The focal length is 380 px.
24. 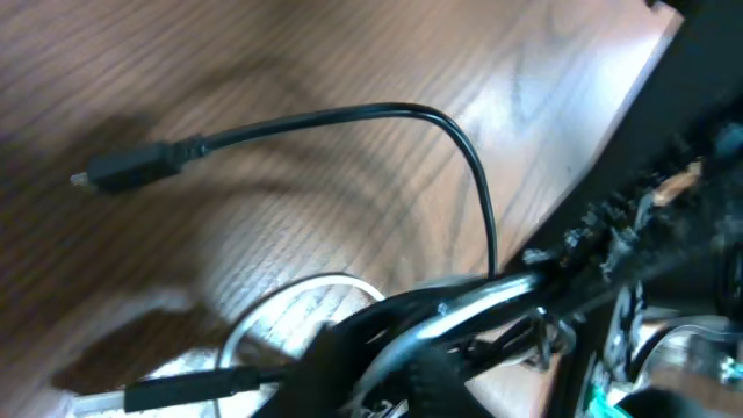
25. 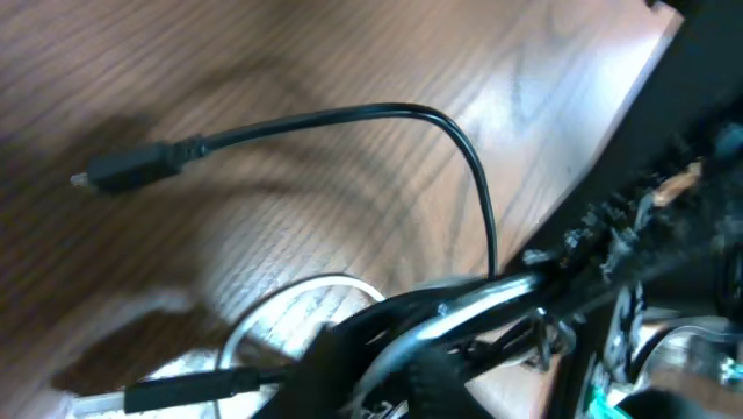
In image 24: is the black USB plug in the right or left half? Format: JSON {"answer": "left"}
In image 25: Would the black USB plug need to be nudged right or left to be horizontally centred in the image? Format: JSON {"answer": "right"}
